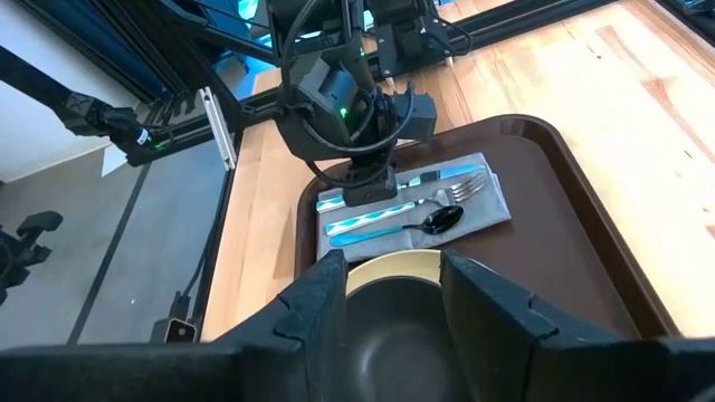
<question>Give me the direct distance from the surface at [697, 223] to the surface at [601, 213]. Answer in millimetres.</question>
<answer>around 84 millimetres</answer>
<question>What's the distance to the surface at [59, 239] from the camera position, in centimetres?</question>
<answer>around 240.7 centimetres</answer>
